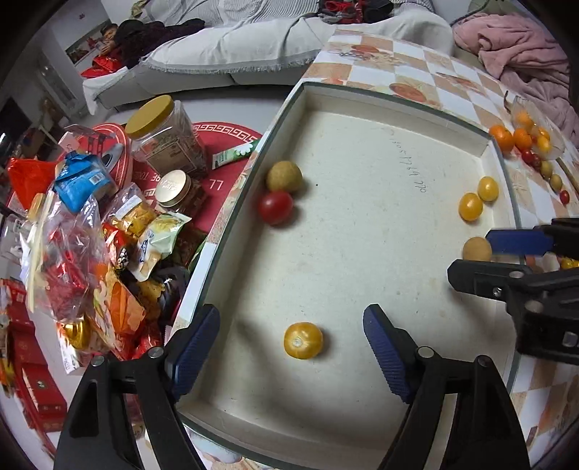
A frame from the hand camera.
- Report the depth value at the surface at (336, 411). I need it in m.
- 0.11 m
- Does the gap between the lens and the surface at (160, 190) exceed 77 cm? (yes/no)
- no
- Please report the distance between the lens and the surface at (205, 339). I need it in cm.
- 9 cm
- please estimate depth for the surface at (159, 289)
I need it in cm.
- 29 cm
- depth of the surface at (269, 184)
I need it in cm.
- 15 cm
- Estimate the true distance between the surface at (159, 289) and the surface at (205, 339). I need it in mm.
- 252 mm
